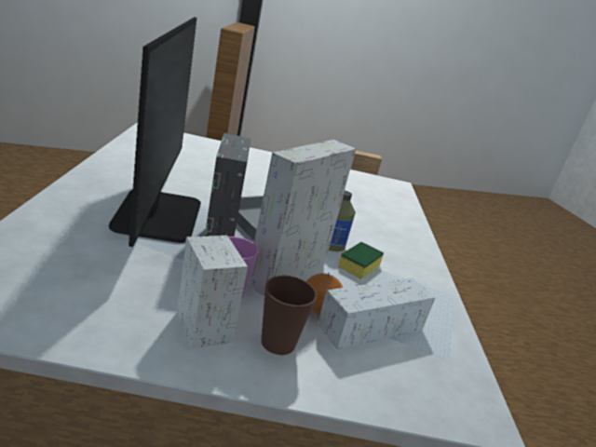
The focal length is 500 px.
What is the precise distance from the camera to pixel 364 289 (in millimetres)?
881

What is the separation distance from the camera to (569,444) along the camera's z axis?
73.15 inches

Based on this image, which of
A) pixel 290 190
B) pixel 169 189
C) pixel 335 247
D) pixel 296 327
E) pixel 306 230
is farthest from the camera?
pixel 169 189

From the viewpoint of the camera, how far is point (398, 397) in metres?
0.767

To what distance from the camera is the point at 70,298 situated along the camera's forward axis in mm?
810

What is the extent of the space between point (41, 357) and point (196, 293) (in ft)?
0.739

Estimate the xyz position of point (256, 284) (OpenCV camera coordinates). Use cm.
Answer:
(-7.8, 11.5, 93.3)

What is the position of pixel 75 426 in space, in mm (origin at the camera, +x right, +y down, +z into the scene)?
(-667, 608, 1491)

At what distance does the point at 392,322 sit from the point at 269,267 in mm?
240

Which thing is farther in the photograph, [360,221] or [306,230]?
[360,221]

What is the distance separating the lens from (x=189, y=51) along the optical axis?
115.1cm

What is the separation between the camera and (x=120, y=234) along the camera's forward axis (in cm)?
101.8

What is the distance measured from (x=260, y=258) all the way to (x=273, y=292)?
11.8 cm

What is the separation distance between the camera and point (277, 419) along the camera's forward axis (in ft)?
2.321

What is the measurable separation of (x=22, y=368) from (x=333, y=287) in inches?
19.47

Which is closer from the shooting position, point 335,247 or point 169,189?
point 335,247

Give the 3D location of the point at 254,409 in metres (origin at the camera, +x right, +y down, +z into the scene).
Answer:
(-0.061, 0.262, 0.701)

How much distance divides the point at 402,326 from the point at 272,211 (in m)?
0.315

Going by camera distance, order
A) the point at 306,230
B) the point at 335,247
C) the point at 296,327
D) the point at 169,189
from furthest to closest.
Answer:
the point at 169,189 > the point at 335,247 > the point at 306,230 > the point at 296,327

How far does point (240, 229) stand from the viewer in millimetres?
1147

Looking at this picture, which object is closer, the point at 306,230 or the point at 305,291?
the point at 305,291

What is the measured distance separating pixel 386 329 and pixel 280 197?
11.72 inches

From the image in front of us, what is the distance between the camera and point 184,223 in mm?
1093
